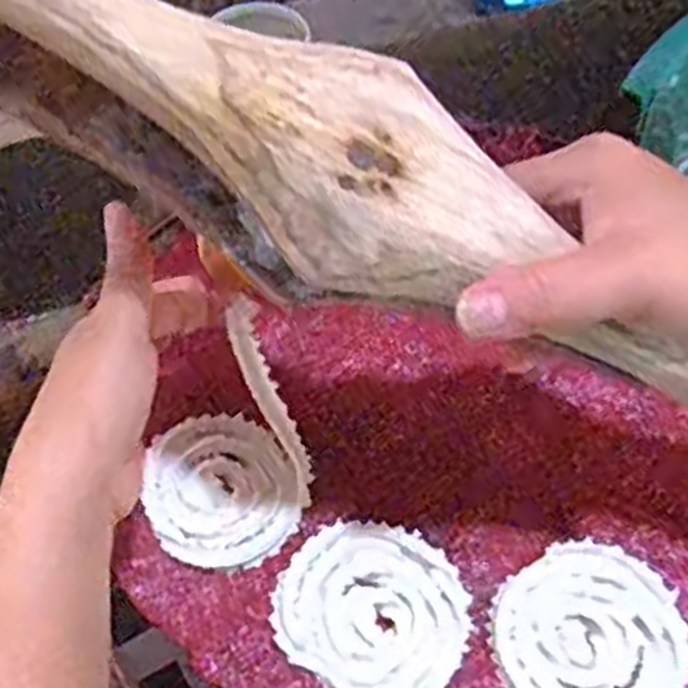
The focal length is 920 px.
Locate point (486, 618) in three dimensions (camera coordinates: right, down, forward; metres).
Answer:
(0.062, 0.120, 0.406)

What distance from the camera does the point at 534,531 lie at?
43.1 cm

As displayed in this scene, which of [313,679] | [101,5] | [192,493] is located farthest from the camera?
[192,493]

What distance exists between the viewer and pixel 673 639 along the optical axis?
399 mm

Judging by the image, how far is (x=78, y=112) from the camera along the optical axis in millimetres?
284

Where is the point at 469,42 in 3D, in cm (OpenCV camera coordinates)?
(10.4, -25.3, 80.3)

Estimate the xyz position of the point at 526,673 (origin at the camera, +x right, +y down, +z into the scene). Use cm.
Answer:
(7.6, 13.8, 39.0)

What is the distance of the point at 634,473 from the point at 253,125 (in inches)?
10.70

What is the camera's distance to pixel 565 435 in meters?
0.45

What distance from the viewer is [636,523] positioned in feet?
1.41

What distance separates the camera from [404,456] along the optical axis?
445 millimetres

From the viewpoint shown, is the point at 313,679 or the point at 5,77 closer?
the point at 5,77

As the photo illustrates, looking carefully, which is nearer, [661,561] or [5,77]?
[5,77]

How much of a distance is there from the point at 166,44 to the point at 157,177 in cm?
4.9

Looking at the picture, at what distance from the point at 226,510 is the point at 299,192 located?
0.20 metres

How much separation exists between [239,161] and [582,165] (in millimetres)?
118

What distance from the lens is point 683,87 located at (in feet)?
2.30

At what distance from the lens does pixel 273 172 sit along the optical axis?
0.878ft

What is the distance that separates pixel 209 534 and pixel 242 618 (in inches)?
1.66

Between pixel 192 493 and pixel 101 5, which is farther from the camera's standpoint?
pixel 192 493

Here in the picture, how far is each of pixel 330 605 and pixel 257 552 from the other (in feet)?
0.14

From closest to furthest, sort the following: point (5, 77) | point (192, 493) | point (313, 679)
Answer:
point (5, 77) → point (313, 679) → point (192, 493)

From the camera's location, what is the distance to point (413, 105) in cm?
28.6
